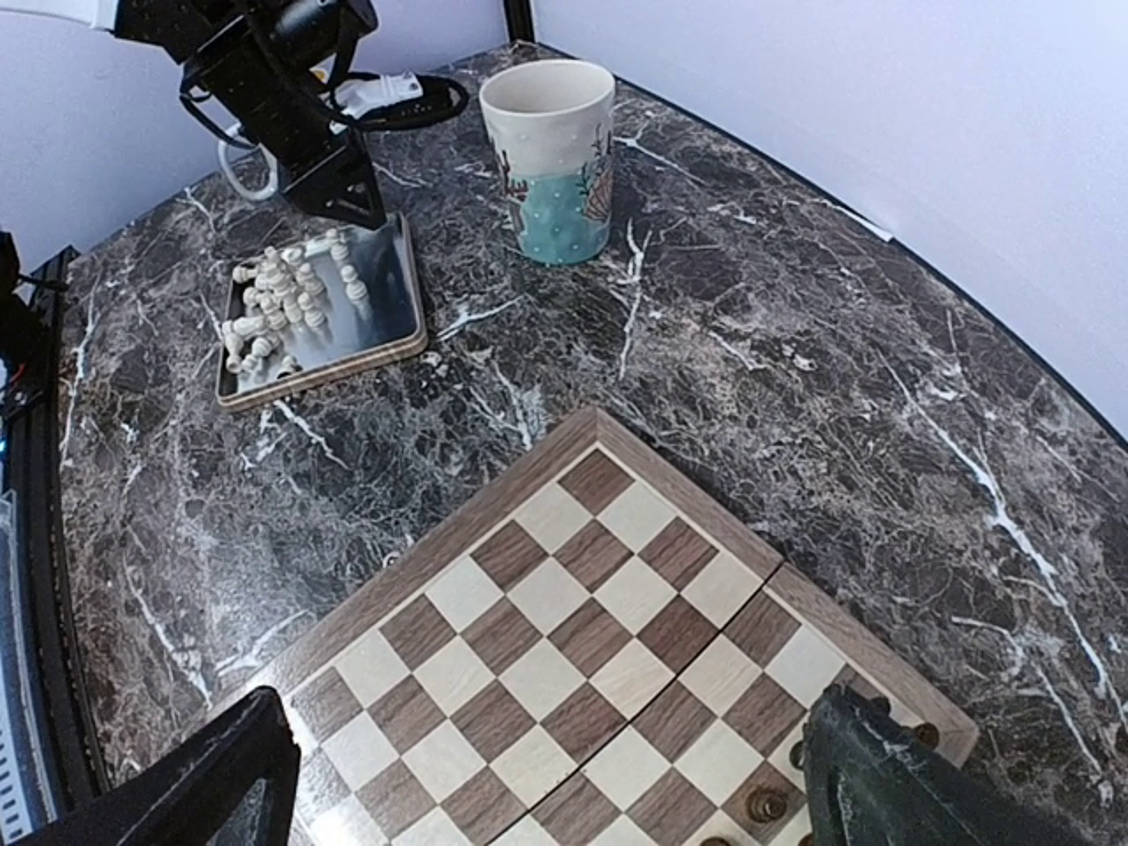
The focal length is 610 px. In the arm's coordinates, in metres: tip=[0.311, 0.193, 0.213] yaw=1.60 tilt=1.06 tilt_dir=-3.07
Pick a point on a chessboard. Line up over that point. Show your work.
Chessboard: pixel (589, 661)
Spot straight below the gripper: (584, 770)
Error right in the image ≈ 0.004 m
Error up in the image ≈ 0.052 m
Image right, in the arm's axes = (cos(yaw), sin(yaw)) = (cos(1.60), sin(1.60)) = (-0.029, 1.000)
Image up, in the arm's axes = (-sin(yaw), cos(yaw)) = (-1.000, -0.029)
Move = error right · image right + error up · image up = 0.004 · (-0.029, 1.000) + 0.052 · (-1.000, -0.029) = (-0.052, 0.002) m
New position = tip + move = (0.311, 0.193) + (-0.052, 0.002) = (0.259, 0.195) m
Length of the move = √((-0.052)² + 0.002²) = 0.052 m
Lined up already (within 0.02 m)? 0.052 ≥ 0.02, so no
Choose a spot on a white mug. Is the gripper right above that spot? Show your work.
White mug: pixel (550, 201)
Spot straight below the gripper: (584, 770)
Error right in the image ≈ -0.010 m
Error up in the image ≈ 0.346 m
Image right, in the arm's axes = (cos(yaw), sin(yaw)) = (cos(1.60), sin(1.60)) = (-0.029, 1.000)
Image up, in the arm's axes = (-sin(yaw), cos(yaw)) = (-1.000, -0.029)
Move = error right · image right + error up · image up = -0.010 · (-0.029, 1.000) + 0.346 · (-1.000, -0.029) = (-0.346, -0.020) m
New position = tip + move = (0.311, 0.193) + (-0.346, -0.020) = (-0.035, 0.173) m
Length of the move = √((-0.346)² + (-0.020)²) = 0.347 m
Lined up (within 0.02 m)? 0.347 ≥ 0.02, so no
